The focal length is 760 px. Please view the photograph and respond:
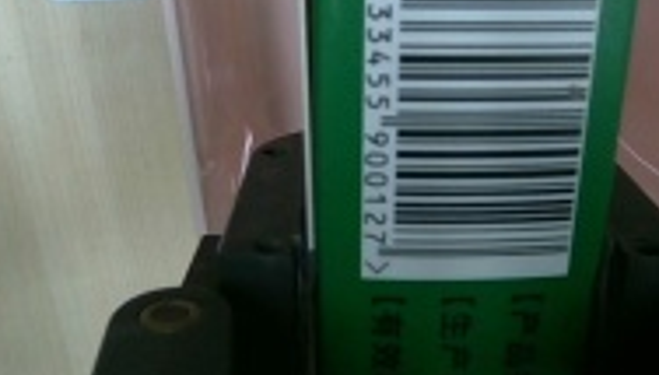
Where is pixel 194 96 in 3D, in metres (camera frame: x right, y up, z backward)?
(-0.034, 0.023, -0.192)

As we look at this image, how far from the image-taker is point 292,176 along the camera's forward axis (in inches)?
3.83

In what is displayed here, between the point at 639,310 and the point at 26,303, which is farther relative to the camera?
the point at 26,303

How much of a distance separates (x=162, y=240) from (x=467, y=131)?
0.284m

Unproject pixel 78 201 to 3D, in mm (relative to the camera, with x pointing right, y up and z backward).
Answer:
(-108, -6, -333)

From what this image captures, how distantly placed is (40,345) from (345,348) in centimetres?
31.4

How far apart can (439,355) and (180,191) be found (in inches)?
10.39

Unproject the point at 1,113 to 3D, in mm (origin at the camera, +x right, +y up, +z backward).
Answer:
(-135, 31, -317)

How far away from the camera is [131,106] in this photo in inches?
12.51

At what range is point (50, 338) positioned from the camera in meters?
0.358

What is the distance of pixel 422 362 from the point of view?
8.2 cm

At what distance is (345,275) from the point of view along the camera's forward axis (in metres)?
0.078

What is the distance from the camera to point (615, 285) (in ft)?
0.257

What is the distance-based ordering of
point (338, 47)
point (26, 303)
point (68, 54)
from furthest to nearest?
point (26, 303) > point (68, 54) > point (338, 47)

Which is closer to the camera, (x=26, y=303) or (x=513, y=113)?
(x=513, y=113)

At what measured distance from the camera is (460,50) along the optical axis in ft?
0.226

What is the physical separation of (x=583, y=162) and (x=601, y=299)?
0.053 feet

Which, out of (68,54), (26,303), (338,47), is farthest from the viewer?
(26,303)

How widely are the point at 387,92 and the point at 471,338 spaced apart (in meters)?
0.028

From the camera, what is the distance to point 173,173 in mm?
330

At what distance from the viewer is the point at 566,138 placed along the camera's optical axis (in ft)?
0.238

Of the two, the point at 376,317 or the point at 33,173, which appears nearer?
the point at 376,317

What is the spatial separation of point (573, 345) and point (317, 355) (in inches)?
1.07
